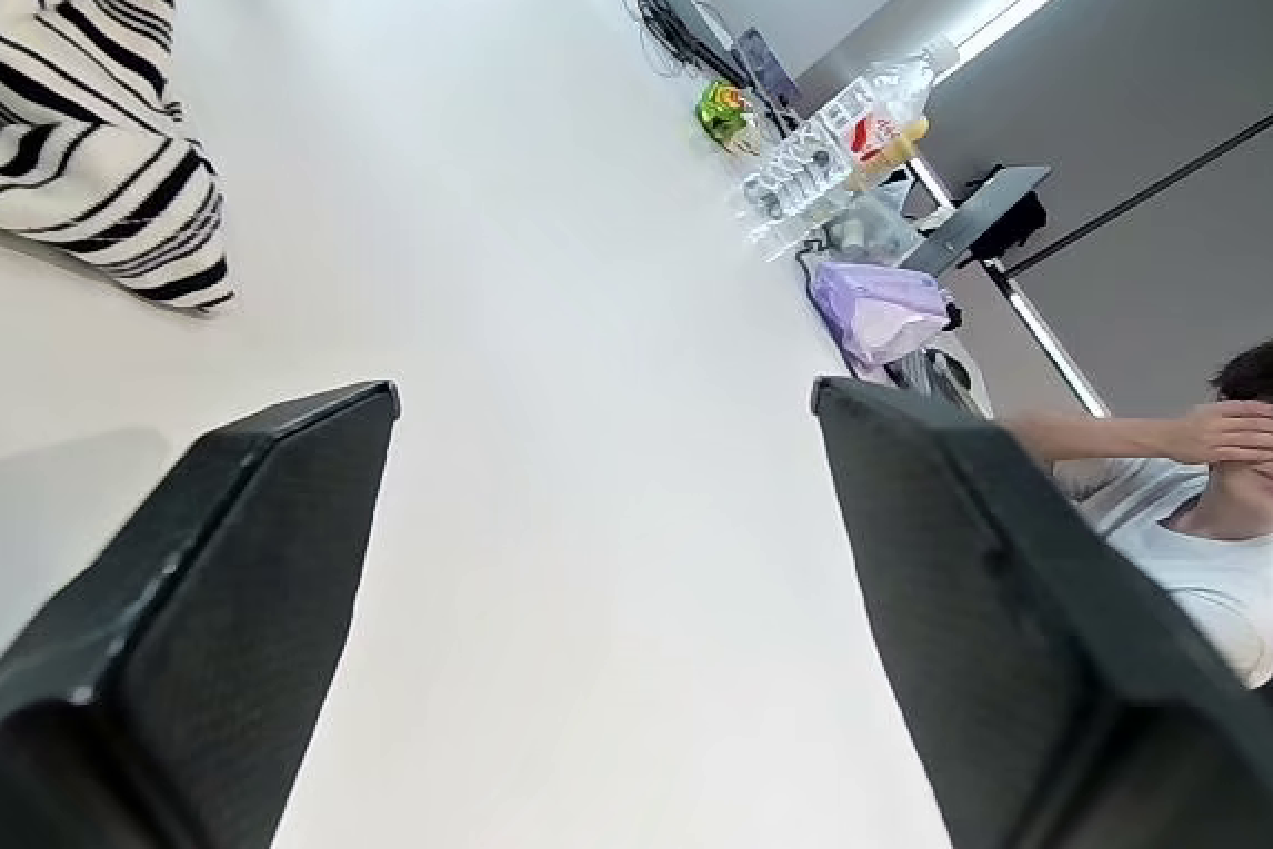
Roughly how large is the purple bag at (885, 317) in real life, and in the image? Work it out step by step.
True span ≈ 12.1 cm
Edge pixels: (823, 311), (946, 324)
Span in pixels = √((946 - 823)² + (324 - 311)²) = 124 px
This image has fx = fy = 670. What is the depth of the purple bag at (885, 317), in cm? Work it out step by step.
Distance from the camera = focal length × true span / span in pixels = 670 × 12.1 / 124 = 65.4 cm
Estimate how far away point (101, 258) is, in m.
0.128
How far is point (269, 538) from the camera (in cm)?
6.8
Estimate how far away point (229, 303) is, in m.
0.146
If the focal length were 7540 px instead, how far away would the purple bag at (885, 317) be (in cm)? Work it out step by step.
Distance from the camera = focal length × true span / span in pixels = 7540 × 12.1 / 124 = 735.8 cm
